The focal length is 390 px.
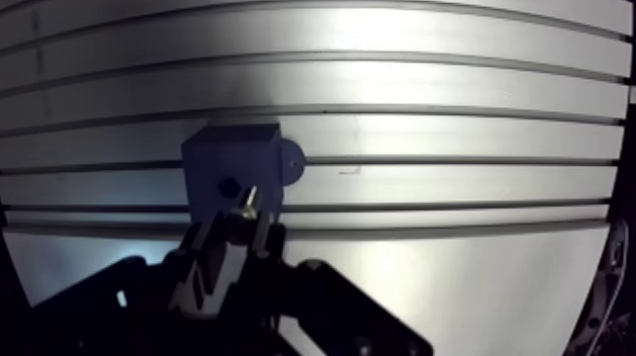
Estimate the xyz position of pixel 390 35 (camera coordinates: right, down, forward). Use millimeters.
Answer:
(66, -130, 332)

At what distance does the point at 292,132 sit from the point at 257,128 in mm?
37

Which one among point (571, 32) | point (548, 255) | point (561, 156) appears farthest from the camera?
point (548, 255)

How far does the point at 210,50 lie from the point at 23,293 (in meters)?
0.449

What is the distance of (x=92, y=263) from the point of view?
404 mm

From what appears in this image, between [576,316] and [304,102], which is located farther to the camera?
[576,316]

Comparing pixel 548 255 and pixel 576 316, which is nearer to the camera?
pixel 548 255

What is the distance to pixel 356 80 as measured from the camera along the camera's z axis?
34.7 cm

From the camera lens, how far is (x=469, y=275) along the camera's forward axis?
40.4cm

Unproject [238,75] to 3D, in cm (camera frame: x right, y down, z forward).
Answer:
(-7.4, -9.6, 34.6)

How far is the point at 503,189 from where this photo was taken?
0.381 m

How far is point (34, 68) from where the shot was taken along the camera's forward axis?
336mm

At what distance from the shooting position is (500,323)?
1.404 ft

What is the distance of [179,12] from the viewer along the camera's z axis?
0.330 metres

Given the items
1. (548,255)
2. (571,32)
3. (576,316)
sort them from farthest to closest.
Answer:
(576,316) → (548,255) → (571,32)

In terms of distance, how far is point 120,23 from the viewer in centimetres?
33.0

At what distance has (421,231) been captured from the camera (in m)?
0.395

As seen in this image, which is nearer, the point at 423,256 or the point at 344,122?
the point at 344,122

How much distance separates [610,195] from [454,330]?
262 millimetres

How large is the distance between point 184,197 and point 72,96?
17.0 cm

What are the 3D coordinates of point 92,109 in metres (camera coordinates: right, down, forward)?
(-0.237, -0.074, 0.355)

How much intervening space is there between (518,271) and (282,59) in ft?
1.148

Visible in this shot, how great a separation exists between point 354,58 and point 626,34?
33.4 cm
